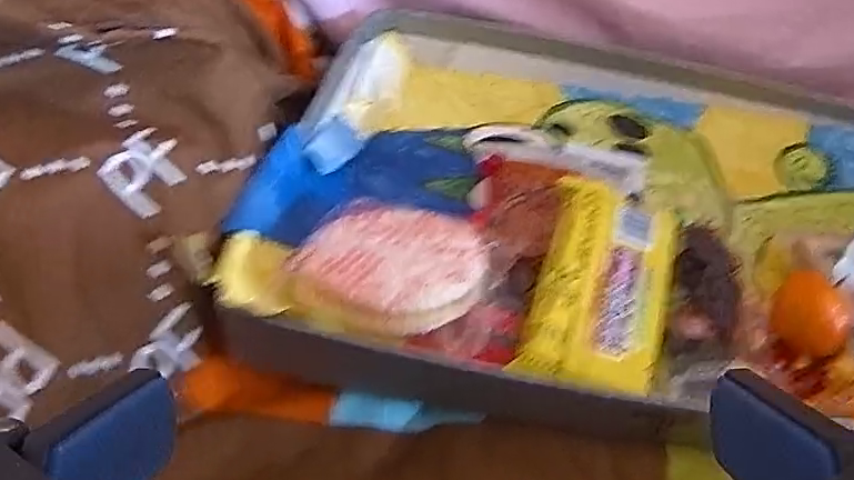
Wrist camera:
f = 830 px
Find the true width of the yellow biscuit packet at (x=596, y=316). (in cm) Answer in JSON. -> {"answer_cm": 5.2}
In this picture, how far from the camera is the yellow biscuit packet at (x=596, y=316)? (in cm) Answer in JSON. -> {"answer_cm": 31.0}
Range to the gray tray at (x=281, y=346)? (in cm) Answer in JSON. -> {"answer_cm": 30.1}
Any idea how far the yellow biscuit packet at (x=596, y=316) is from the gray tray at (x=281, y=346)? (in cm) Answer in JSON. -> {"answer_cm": 11.9}
